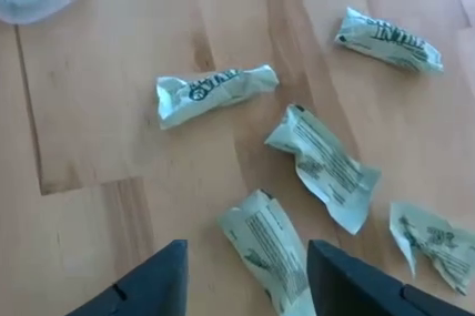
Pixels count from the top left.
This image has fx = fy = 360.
what correction lines the end effector up with the green-and-white wrapper at 369,34? horizontal and vertical
A rough figure will do. Right: 6 centimeters and up: 7 centimeters
How far forward until the jaws are level with the flatter printed wrapper at 460,251? A rough figure will do. 5 centimeters
Gripper-to-stray wrapper at 339,179 alignment offset, please. A rough figure will do. Right: 4 centimeters and up: 1 centimeter
Camera view: the flatter printed wrapper at 460,251 left or right of the gripper? Right
